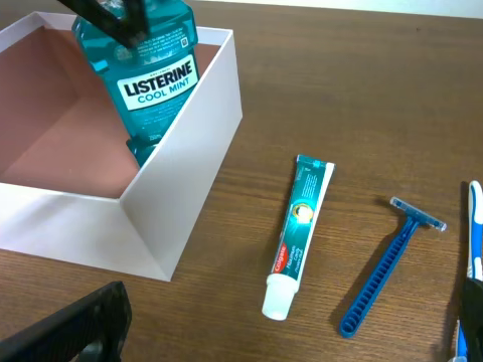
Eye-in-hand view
(1) If a person has spotted the green mouthwash bottle @ (149, 73), is looking rightward in the picture the right advice for finding the toothpaste tube?
Solution: yes
(2) If I'm looking into the lens and want the green mouthwash bottle @ (149, 73) moved next to the toothpaste tube, do I move it to my right or left?
Solution: left
(3) Sweeping a ruler's edge top-to-bottom across the picture, which object does it meet first, the green mouthwash bottle @ (149, 73) or the toothpaste tube?
Solution: the green mouthwash bottle
